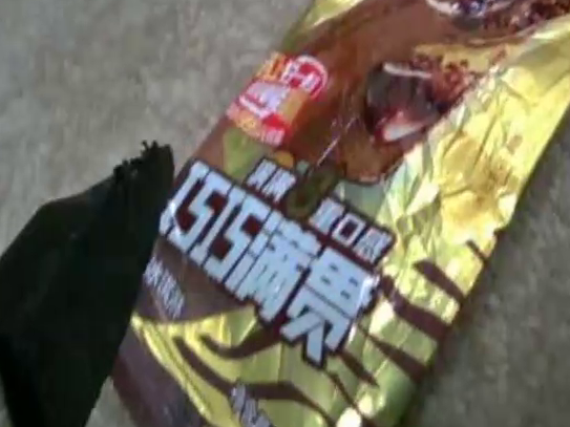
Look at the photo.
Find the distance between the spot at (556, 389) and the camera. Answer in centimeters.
Close to 9.7 centimeters.
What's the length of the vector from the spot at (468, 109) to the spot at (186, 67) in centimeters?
~8.7 centimeters
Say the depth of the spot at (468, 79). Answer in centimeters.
Around 11.3 centimeters.
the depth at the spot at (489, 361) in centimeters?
Looks like 10.2 centimeters.
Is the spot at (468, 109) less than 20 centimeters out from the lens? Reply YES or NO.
YES
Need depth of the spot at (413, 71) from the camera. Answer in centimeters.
Depth: 11.9 centimeters.
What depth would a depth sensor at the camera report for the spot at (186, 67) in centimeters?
Its depth is about 15.8 centimeters.
